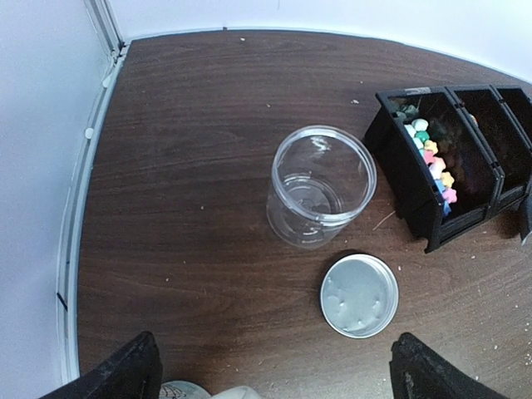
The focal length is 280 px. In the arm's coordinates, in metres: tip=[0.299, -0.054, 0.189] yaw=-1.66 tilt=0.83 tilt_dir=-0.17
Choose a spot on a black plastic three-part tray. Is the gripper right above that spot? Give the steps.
Black plastic three-part tray: pixel (486, 147)
Spot straight below the gripper: (260, 331)
Gap right in the picture ≈ 0.267 m
Gap up in the picture ≈ 0.188 m
Picture right, in the arm's axes = (cos(yaw), sin(yaw)) = (cos(-1.66), sin(-1.66)) = (-0.089, -0.996)
Picture up, in the arm's axes = (-sin(yaw), cos(yaw)) = (0.996, -0.089)
Move = gap right * picture right + gap up * picture up = 0.267 * (-0.089, -0.996) + 0.188 * (0.996, -0.089) = (0.163, -0.283) m
Goal = tip + move = (0.299, -0.054) + (0.163, -0.283) = (0.462, -0.337) m
Distance to move = sqrt(0.163^2 + (-0.283)^2) = 0.327 m
Lined up (within 0.02 m)? 0.327 >= 0.02, so no
